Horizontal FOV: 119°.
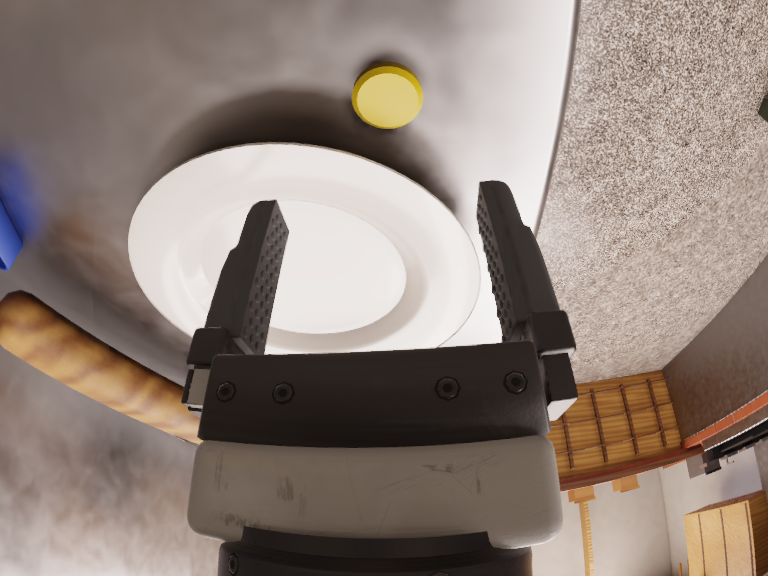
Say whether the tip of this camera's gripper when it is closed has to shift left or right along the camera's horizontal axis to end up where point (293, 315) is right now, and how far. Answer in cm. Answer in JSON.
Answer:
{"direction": "left", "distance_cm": 8.2}

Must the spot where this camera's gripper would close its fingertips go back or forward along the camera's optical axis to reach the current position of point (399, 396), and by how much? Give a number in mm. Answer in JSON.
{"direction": "back", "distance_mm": 61}

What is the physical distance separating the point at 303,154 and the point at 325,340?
22.1cm

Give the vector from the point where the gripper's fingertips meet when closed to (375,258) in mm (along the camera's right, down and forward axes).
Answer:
(-4, 7, 147)

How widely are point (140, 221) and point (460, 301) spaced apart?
24.4 cm

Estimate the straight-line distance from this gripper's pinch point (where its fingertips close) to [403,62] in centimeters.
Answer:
9.1

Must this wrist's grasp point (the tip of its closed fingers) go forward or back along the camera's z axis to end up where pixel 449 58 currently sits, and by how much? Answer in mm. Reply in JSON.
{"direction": "forward", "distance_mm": 32}

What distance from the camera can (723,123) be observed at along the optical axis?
95.3cm

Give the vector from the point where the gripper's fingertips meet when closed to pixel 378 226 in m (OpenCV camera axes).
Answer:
(-0.002, -0.011, 0.111)

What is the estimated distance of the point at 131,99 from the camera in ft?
0.536

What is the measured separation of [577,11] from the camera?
13.1 centimetres

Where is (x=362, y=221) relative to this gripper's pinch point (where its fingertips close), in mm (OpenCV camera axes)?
(-12, -15, 117)

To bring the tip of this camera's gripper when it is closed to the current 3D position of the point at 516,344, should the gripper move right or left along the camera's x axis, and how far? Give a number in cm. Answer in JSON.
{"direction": "right", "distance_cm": 2.8}

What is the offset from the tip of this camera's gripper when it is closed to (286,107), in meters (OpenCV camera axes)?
(-0.051, -0.069, 0.054)

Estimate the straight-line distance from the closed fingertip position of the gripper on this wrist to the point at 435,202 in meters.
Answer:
0.087

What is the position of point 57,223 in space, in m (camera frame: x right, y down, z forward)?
(-0.289, -0.057, 0.236)

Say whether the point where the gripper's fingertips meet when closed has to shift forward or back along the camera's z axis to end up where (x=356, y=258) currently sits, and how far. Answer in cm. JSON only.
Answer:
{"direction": "forward", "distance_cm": 14.7}

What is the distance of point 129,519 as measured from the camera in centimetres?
59.8

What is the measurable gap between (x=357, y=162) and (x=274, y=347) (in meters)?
0.237

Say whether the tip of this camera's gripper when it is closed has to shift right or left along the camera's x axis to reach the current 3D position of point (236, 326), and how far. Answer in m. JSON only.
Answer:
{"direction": "left", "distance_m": 0.037}
